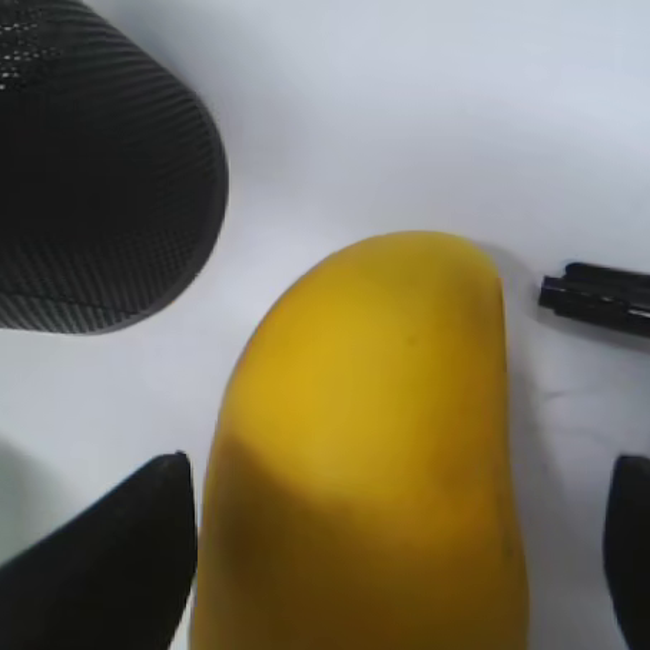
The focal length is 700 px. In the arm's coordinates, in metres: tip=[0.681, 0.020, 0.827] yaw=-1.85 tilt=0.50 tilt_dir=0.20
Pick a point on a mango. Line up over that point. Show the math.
Mango: at (367, 474)
Going straight down, the gripper lands at: (396, 526)
Offset right in the image: about 0.000 m
Offset up in the image: about 0.011 m
Image right, in the arm's axes = (cos(yaw), sin(yaw)) = (cos(-1.85), sin(-1.85)) = (-0.276, -0.961)
Image up, in the arm's axes = (-sin(yaw), cos(yaw)) = (0.961, -0.276)
Move = offset right * image right + offset up * image up = 0.000 * (-0.276, -0.961) + 0.011 * (0.961, -0.276) = (0.011, -0.003) m
Goal = tip + move = (0.681, 0.020) + (0.011, -0.003) = (0.692, 0.017) m
Length of the move = sqrt(0.011^2 + (-0.003)^2) = 0.011 m
Lined up already (within 0.02 m)? 0.011 < 0.02, so yes
